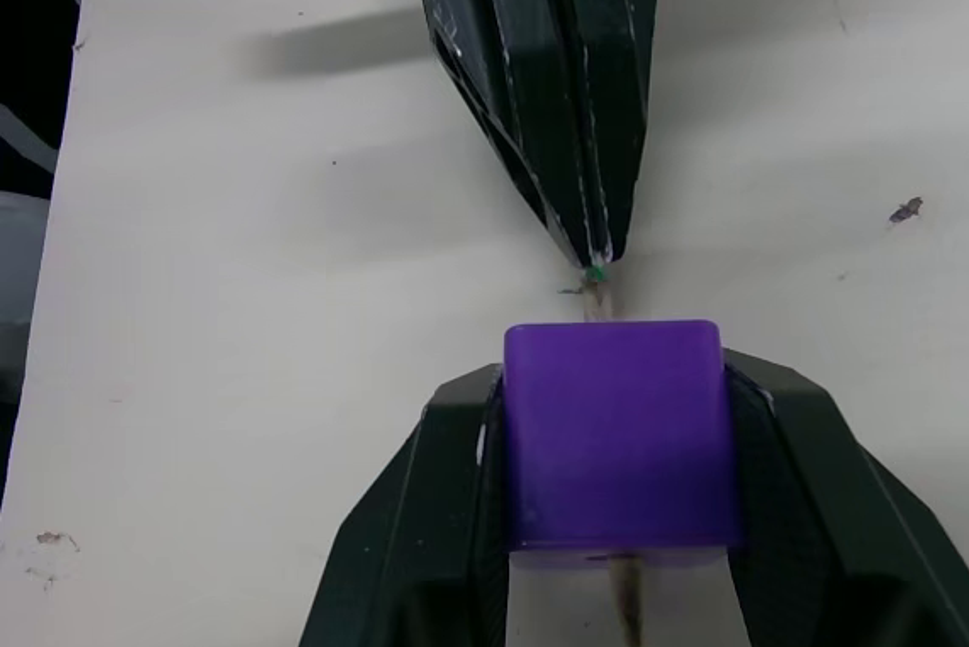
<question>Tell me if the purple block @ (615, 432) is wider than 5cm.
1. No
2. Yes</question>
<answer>1</answer>
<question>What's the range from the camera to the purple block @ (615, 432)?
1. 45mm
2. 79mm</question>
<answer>2</answer>
